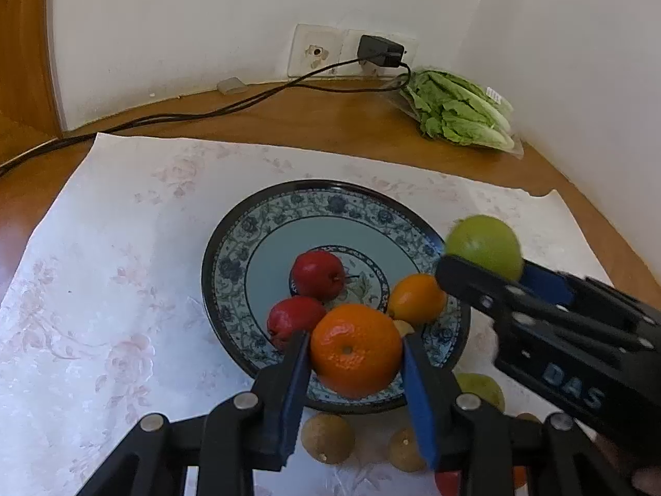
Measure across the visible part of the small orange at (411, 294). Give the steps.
Actual span ≈ 3.2 cm
Opposite edges: (401, 279), (430, 323)
Span in the image = sqrt((430 - 401)^2 + (323 - 279)^2) = 53 px
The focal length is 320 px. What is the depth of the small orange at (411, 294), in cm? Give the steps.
Depth = focal length * actual span / span in the image = 320 * 3.2 / 53 = 19.3 cm
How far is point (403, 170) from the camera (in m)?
0.333
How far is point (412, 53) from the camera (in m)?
0.513
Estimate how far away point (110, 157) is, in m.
0.233
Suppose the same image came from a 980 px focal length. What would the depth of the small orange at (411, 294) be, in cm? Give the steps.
Depth = focal length * actual span / span in the image = 980 * 3.2 / 53 = 59.2 cm
